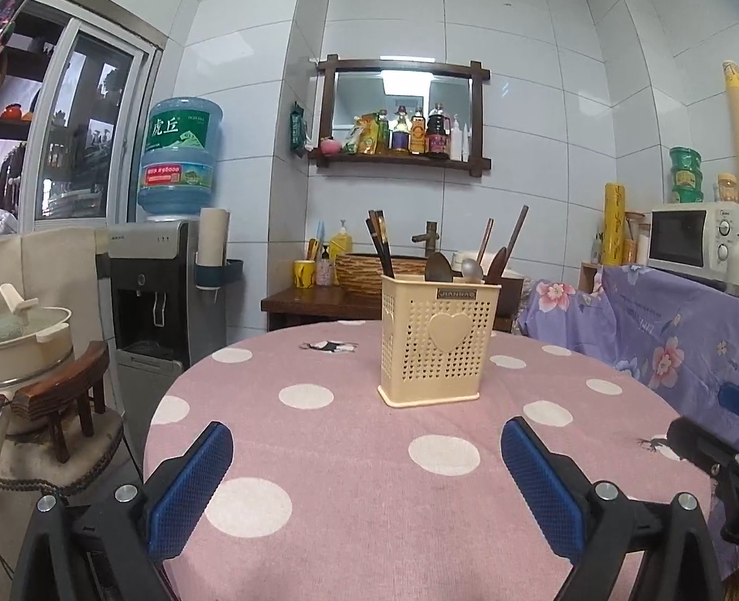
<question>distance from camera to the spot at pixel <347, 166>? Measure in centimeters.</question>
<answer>~138.8 cm</answer>
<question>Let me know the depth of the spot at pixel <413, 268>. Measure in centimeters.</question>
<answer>~101.5 cm</answer>
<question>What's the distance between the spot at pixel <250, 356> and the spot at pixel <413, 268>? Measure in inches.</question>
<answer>~24.3 in</answer>
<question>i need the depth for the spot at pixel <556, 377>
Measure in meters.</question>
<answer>~0.500 m</answer>
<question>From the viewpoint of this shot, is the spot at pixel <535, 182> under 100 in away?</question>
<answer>Yes</answer>
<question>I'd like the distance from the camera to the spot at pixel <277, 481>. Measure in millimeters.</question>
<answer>~244 mm</answer>
